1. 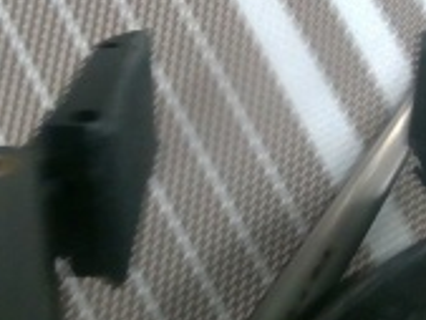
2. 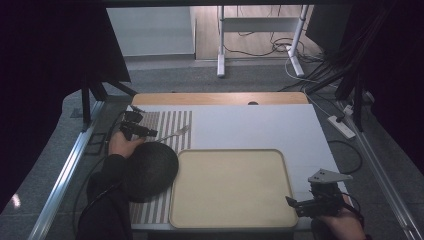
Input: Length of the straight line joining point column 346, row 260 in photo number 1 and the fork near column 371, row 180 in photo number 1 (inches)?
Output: 0.8
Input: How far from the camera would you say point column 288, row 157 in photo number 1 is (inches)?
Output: 5.1
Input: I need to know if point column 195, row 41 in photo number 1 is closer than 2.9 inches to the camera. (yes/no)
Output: no
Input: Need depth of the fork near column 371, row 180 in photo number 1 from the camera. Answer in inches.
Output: 5.1
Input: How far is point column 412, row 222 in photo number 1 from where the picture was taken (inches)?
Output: 5.1
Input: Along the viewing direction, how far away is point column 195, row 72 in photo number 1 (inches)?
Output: 5.1
